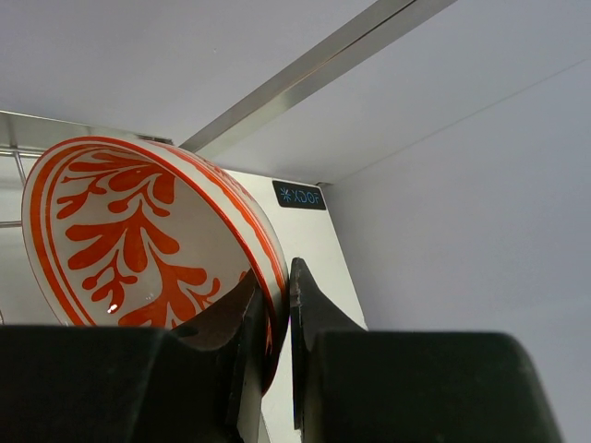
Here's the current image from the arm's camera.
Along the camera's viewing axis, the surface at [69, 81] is 9 inches out.
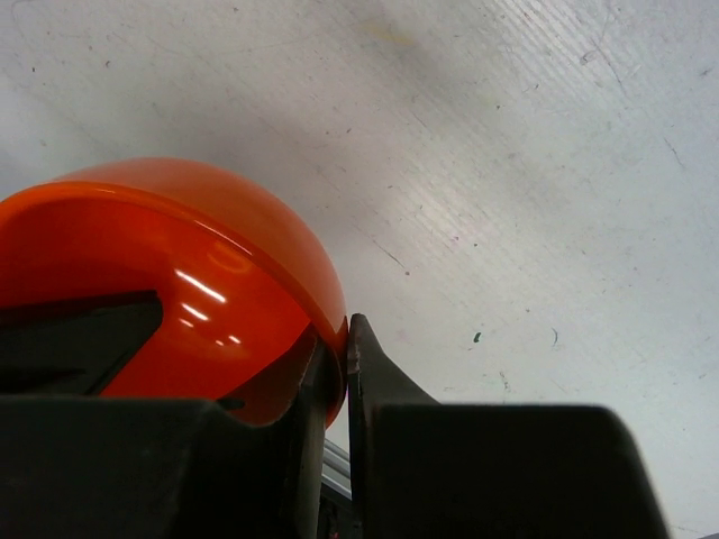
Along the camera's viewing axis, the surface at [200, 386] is 7 inches out.
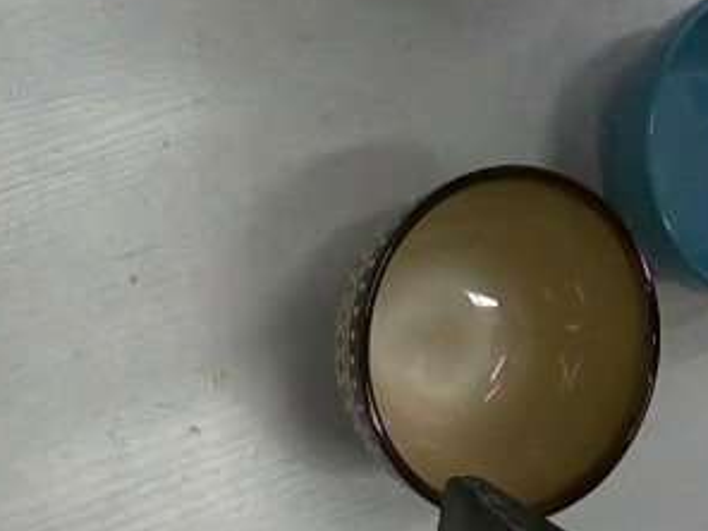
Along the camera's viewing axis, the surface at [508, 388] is 14 inches out.
